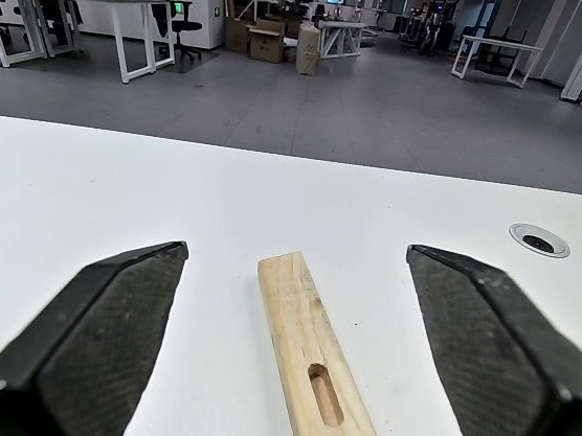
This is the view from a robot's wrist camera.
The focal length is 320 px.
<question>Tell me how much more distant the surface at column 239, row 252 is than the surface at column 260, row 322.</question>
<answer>57 millimetres</answer>
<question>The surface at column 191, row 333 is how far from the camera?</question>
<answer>194 millimetres</answer>
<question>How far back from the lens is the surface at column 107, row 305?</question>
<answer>63 millimetres</answer>
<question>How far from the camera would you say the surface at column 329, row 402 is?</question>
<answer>150 millimetres</answer>
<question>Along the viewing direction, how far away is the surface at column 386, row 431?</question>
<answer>156 millimetres</answer>
